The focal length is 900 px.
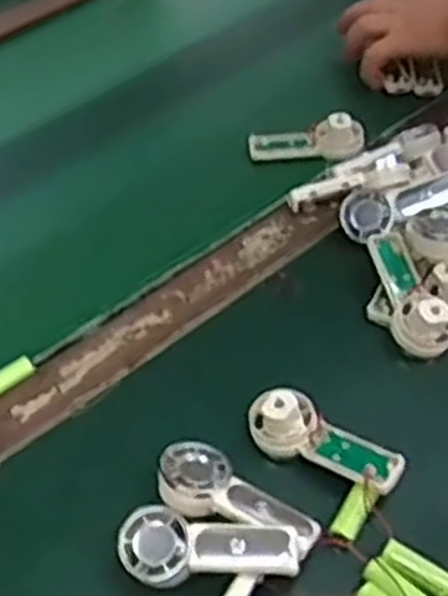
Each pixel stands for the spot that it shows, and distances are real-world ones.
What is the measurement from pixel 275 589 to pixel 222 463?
0.074 meters

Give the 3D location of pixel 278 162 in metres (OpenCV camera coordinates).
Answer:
(0.044, -0.113, 0.759)

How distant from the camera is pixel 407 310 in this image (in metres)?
0.604

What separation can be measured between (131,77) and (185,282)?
35.3cm

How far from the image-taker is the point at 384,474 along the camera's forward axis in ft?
1.681

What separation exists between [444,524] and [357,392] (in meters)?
0.103

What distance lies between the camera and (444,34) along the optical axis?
0.740m

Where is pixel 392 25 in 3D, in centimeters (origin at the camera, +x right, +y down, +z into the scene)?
(14.4, -23.5, 79.7)

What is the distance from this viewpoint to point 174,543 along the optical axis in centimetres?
47.4

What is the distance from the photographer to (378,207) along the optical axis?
0.661m

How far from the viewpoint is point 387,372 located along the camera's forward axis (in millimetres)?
600

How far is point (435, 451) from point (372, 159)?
9.93 inches

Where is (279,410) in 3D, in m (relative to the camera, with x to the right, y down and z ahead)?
(0.032, 0.067, 0.539)

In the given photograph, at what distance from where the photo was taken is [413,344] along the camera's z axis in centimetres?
59.7

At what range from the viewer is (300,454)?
53.9cm

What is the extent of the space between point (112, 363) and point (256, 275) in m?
0.134

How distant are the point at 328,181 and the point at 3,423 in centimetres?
30.5

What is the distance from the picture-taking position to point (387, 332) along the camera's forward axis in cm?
61.6
